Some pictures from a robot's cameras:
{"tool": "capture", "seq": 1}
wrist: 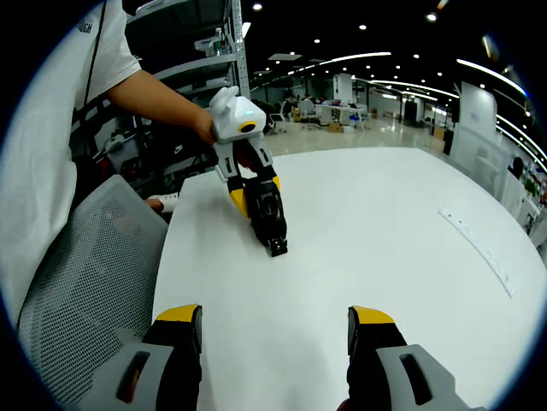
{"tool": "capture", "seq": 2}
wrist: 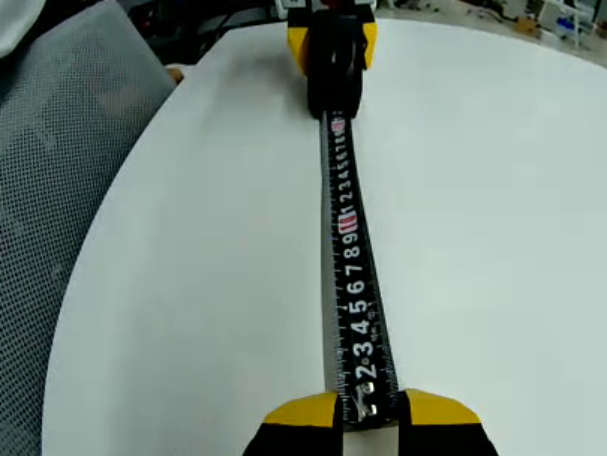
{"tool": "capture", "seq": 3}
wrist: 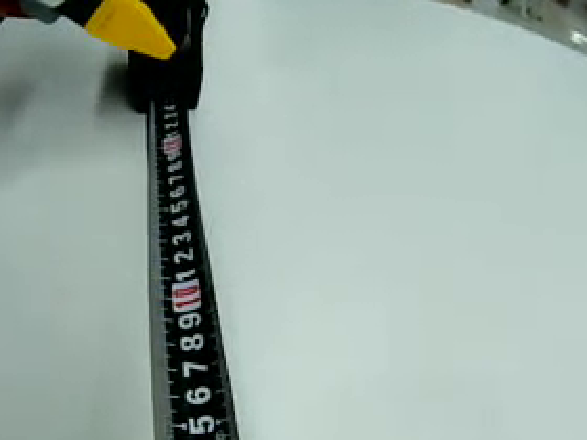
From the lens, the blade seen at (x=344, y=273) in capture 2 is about 0.159m away.
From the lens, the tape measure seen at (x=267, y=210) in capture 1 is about 0.252m away.
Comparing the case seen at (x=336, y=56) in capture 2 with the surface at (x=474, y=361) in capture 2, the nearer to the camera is the surface at (x=474, y=361) in capture 2.
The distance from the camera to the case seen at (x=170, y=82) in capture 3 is 0.261m.
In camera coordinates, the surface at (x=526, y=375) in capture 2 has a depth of 0.110m.
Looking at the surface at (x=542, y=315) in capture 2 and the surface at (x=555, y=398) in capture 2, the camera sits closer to the surface at (x=555, y=398) in capture 2.
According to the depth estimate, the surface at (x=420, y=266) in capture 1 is 0.191m from the camera.
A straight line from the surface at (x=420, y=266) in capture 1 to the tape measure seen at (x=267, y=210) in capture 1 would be 0.242m long.
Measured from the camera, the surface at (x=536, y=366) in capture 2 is 0.111m away.
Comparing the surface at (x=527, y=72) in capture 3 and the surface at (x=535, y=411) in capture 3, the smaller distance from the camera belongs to the surface at (x=535, y=411) in capture 3.
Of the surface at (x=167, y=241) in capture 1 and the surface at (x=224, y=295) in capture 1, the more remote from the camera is the surface at (x=167, y=241) in capture 1.
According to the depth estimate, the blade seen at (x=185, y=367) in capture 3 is 0.147m from the camera.
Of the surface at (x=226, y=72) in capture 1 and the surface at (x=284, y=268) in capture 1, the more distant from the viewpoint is the surface at (x=226, y=72) in capture 1.
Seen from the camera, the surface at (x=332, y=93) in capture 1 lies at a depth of 4.540m.
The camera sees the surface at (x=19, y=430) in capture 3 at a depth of 0.119m.
